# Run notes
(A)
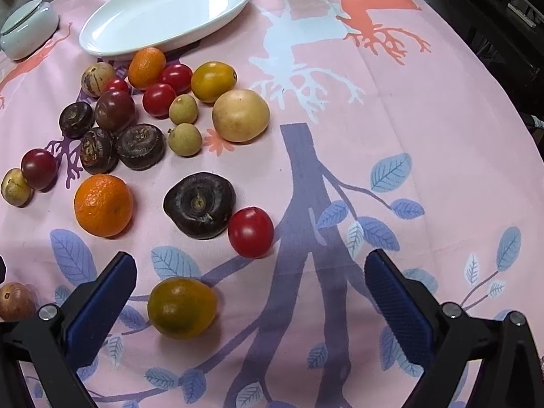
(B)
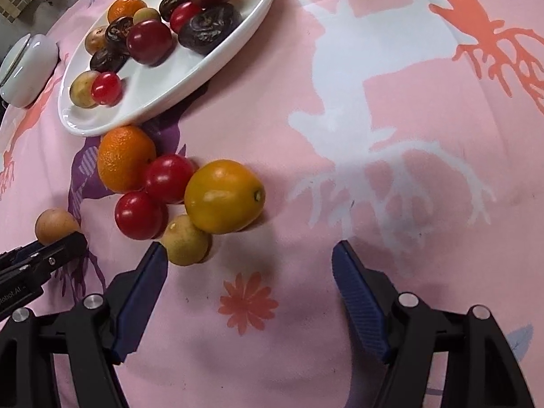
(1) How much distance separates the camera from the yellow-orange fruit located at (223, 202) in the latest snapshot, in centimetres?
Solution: I'd estimate 12 cm.
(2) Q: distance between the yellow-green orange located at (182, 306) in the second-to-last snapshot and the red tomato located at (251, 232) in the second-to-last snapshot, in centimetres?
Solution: I'd say 6 cm.
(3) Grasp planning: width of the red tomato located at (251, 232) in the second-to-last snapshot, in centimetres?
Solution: The red tomato located at (251, 232) in the second-to-last snapshot: about 3 cm.
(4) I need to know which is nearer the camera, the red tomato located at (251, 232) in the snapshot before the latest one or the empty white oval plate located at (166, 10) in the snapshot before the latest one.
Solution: The red tomato is closer.
